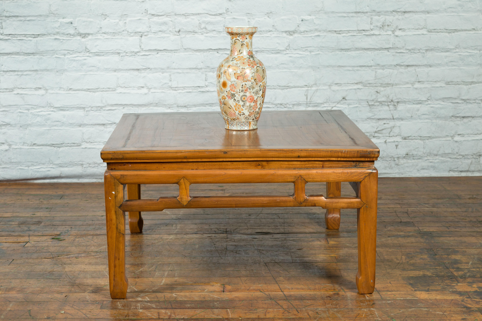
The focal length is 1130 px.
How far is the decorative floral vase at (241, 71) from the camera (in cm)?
370.5
